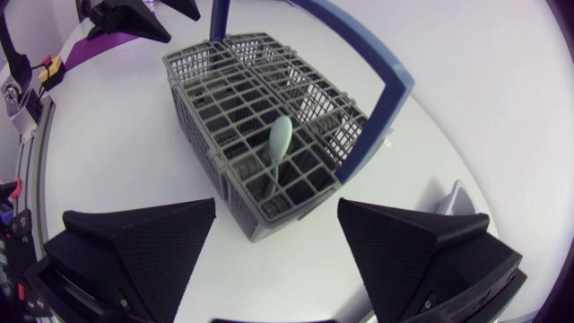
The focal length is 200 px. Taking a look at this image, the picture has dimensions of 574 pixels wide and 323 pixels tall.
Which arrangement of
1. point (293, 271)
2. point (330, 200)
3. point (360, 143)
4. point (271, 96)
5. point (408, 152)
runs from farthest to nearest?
point (408, 152) → point (330, 200) → point (293, 271) → point (271, 96) → point (360, 143)

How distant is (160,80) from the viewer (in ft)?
1.081

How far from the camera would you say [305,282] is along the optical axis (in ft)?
0.661

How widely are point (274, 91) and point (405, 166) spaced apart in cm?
29.9

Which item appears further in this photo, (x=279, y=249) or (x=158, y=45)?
(x=158, y=45)

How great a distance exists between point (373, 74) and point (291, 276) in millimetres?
531

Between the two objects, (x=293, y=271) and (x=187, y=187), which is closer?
(x=293, y=271)

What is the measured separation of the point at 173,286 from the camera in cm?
5.8

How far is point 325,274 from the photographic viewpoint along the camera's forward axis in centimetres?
20.9

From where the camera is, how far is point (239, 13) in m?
0.575

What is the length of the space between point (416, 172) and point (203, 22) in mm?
675

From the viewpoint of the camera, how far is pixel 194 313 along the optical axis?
6.12 inches

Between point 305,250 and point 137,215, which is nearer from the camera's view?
point 137,215

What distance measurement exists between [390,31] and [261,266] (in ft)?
2.146

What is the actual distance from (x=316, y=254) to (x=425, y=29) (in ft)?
1.943

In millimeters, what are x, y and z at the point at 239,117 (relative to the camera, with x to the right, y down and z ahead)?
(-34, -30, 172)

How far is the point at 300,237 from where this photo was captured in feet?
0.761

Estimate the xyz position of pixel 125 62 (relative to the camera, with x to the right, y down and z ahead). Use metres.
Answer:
(-0.363, -0.210, 0.346)

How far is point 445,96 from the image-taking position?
1.341 ft

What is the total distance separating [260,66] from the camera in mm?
204

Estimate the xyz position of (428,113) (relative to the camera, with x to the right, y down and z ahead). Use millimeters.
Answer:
(441, -112, 478)

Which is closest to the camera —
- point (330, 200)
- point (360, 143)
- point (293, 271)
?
point (360, 143)

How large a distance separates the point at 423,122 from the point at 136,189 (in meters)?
0.622
